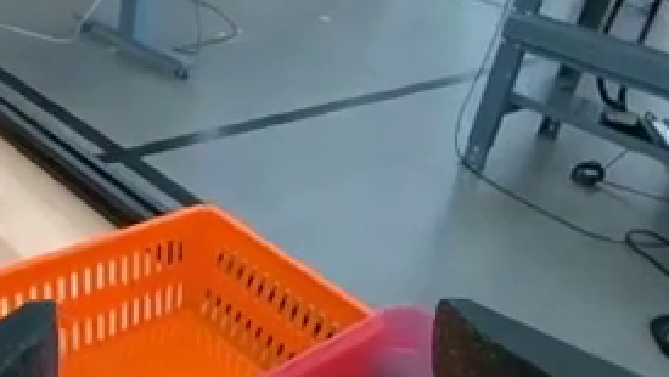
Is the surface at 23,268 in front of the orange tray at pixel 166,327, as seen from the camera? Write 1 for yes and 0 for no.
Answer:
1
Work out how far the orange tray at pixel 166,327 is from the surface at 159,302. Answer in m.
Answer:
approximately 0.013 metres
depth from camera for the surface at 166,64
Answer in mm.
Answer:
approximately 3111 millimetres
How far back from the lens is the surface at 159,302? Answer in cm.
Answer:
approximately 37.9 centimetres
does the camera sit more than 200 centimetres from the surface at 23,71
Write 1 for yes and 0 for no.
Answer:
1
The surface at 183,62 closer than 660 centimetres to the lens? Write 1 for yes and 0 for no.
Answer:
1
